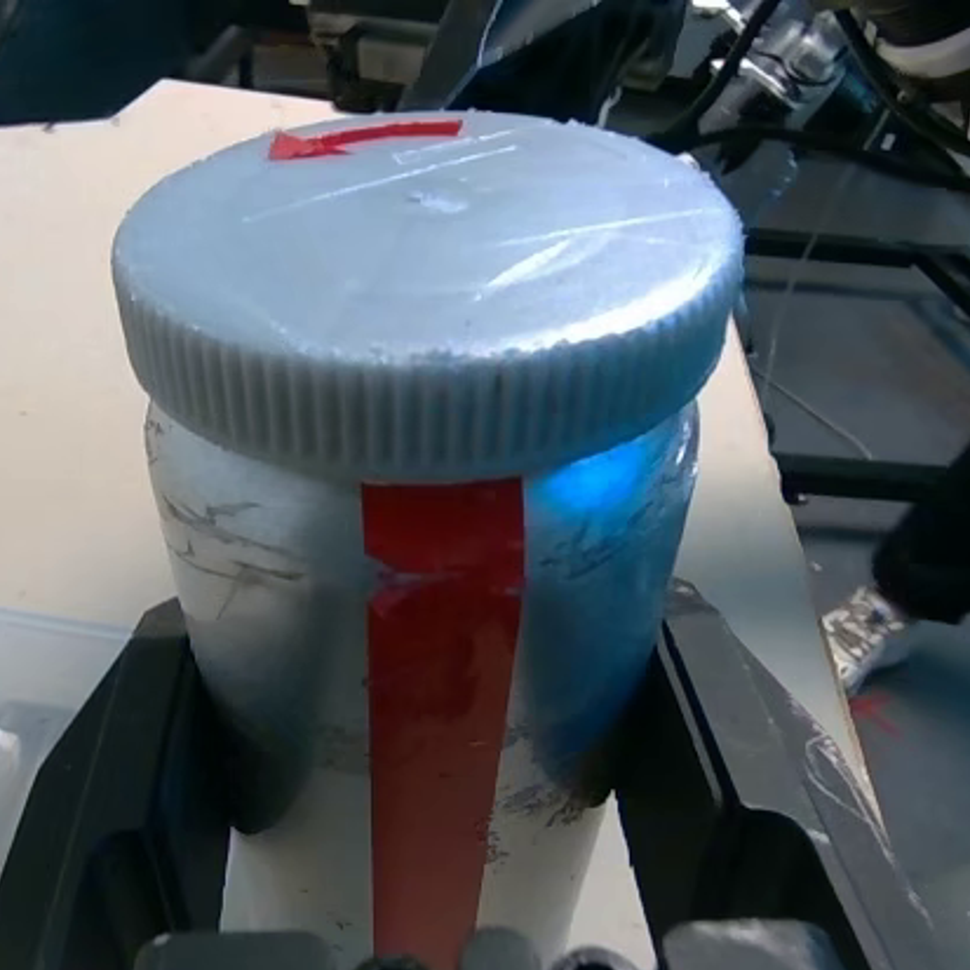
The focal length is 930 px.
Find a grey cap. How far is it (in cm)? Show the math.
Location: (494, 299)
Endpoints: (118, 297), (733, 297)
Span in pixels = 733 - 118 = 615 px
Real span ~ 4.7 cm
Distance from the camera = focal length * real span / span in pixels = 930 * 4.7 / 615 = 7.1 cm
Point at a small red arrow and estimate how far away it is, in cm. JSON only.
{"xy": [290, 146], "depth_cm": 8.9}
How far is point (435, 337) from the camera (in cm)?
6.3
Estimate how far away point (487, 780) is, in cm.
8.9
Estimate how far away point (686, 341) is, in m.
0.067
